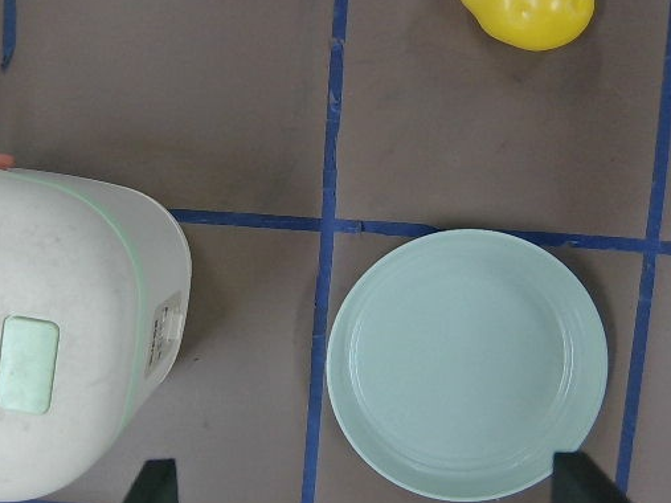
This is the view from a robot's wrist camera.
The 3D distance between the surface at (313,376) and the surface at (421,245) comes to 132 mm.
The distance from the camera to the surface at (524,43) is 412 mm.
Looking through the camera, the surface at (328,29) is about 443 mm away.
